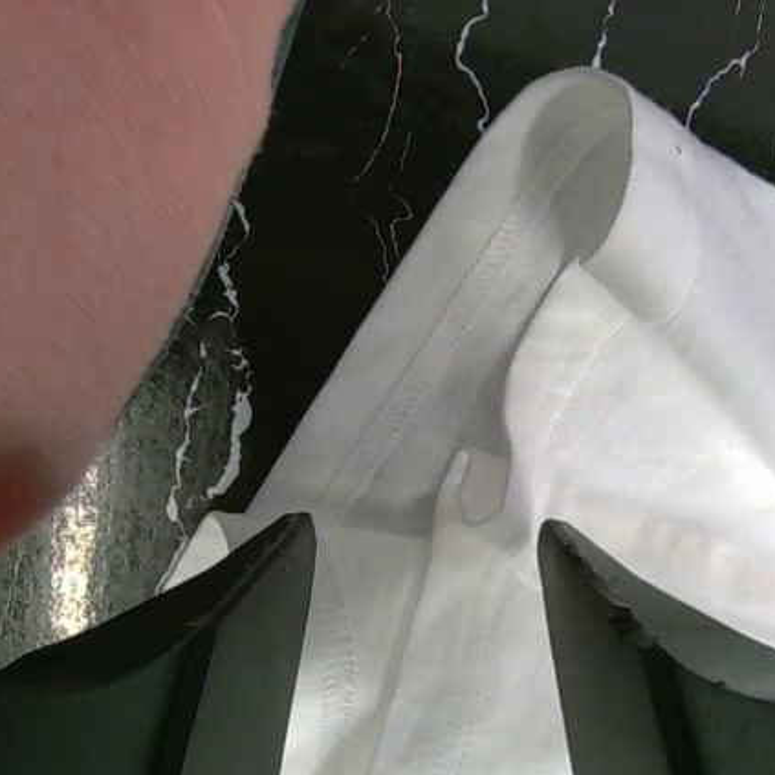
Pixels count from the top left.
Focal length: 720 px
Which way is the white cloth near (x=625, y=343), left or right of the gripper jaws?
The answer is right.
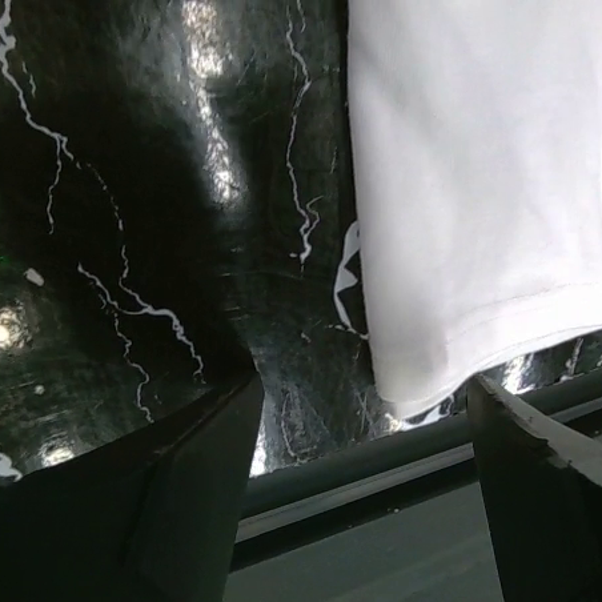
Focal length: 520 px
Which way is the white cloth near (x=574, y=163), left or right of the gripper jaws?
The answer is right.
